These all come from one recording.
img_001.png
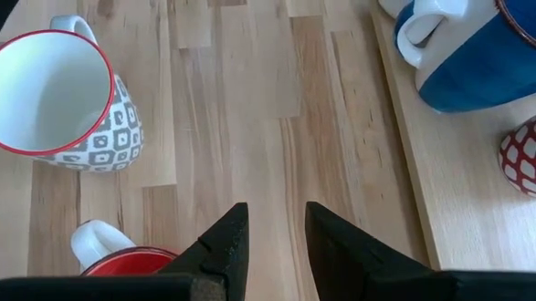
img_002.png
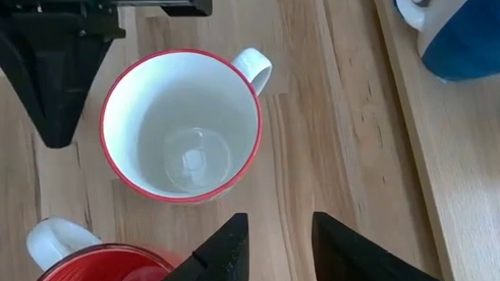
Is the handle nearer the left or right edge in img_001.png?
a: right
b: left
b
